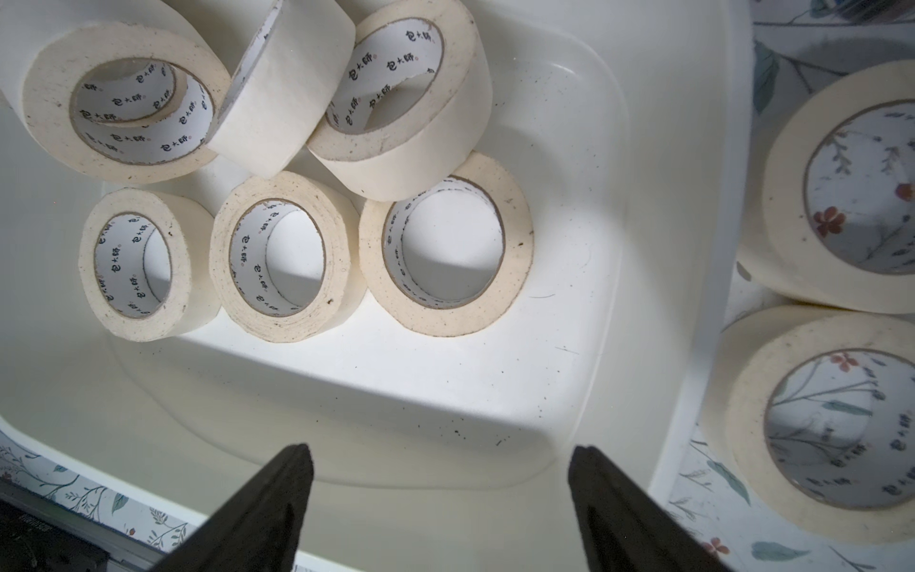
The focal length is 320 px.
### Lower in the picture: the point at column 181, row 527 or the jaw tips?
the point at column 181, row 527

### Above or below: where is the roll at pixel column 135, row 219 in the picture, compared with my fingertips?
above

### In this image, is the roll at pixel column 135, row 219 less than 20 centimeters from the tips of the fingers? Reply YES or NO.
NO

